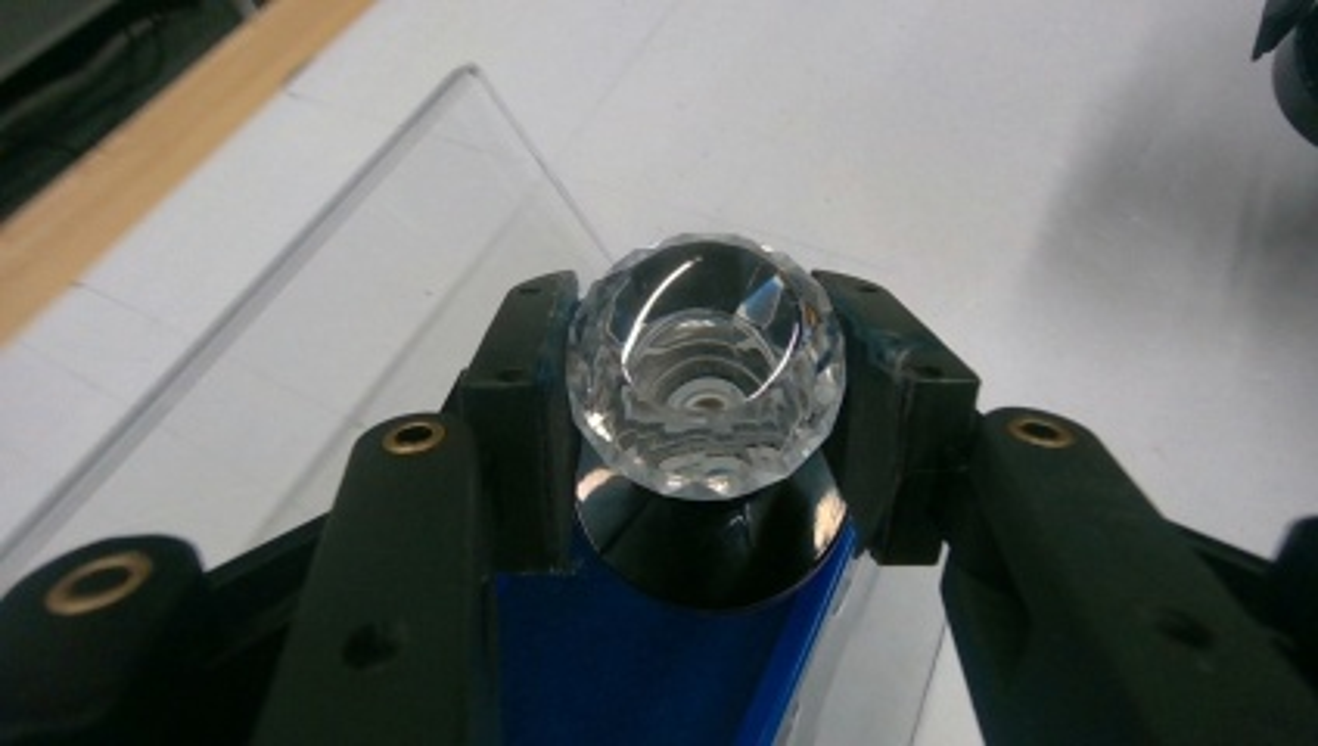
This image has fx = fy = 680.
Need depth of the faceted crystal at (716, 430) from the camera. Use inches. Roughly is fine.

About 3 inches

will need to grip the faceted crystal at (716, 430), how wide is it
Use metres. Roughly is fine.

About 0.04 metres

